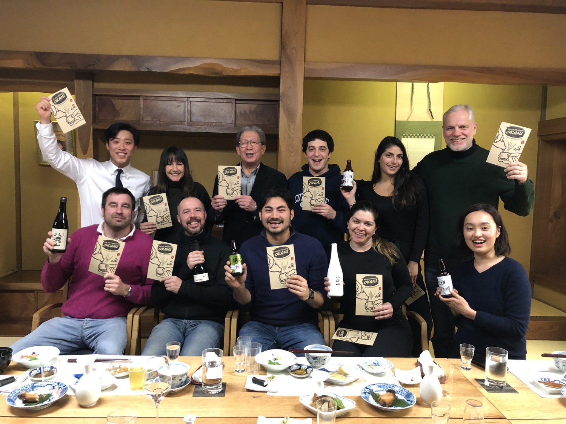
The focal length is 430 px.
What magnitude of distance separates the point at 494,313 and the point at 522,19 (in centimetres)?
281

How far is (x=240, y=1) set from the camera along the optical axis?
11.9ft

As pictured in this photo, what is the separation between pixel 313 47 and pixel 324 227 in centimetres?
161

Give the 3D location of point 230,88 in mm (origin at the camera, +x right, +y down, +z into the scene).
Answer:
(-542, -1287, 4414)

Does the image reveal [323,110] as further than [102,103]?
Yes

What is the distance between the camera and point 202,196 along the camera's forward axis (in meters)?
3.11

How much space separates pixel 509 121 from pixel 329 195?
3.25m

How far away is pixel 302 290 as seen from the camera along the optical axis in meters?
2.36

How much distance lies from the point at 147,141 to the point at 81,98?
79 centimetres

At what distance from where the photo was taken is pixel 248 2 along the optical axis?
363 cm

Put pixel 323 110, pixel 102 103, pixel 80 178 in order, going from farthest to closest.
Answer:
pixel 323 110, pixel 102 103, pixel 80 178

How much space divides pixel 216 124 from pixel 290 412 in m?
3.26

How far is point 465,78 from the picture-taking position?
3668 millimetres

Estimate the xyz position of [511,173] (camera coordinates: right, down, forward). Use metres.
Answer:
(1.42, -0.24, 2.64)

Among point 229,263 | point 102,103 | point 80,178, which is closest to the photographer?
point 229,263

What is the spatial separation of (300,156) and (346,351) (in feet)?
6.27

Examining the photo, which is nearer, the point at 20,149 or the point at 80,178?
the point at 80,178

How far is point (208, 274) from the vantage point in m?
2.76

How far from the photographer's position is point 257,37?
3650mm

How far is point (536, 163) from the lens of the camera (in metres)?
5.21

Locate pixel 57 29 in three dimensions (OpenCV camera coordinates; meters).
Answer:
(-1.92, -1.55, 3.62)

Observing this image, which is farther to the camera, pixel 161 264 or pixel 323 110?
pixel 323 110

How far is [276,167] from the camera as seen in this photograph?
15.2 ft
